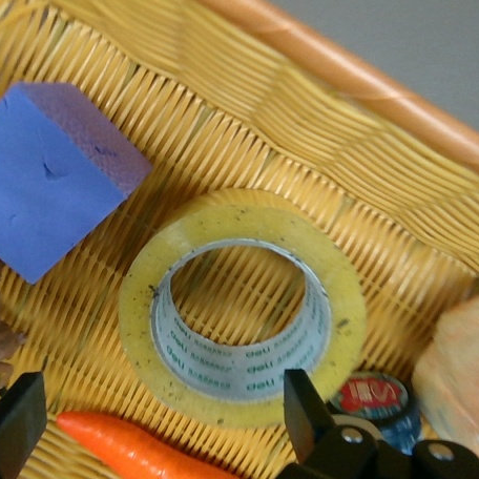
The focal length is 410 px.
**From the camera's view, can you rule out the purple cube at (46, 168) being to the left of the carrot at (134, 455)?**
no

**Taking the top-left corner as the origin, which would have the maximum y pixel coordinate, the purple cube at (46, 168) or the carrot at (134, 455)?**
the carrot

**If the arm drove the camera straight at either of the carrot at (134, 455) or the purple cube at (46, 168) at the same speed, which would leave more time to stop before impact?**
the carrot

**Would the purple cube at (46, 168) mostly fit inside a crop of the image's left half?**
yes

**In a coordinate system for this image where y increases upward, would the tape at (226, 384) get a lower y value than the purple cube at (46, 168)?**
yes

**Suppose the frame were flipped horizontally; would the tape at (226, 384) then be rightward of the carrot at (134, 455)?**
no

